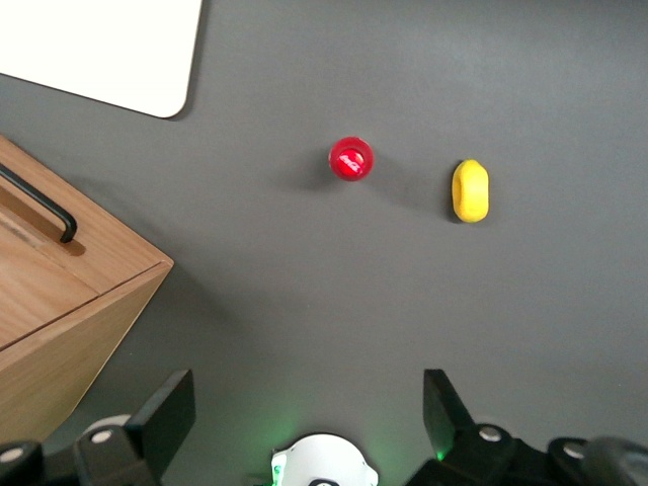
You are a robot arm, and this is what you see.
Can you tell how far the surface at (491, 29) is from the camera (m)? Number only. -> 0.502
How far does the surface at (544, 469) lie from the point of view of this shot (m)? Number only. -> 0.090
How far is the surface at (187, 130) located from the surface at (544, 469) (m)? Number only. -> 0.568
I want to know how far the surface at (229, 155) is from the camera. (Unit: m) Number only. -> 0.558
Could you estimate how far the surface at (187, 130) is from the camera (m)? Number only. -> 0.553
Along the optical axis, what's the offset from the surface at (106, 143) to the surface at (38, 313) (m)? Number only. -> -0.202
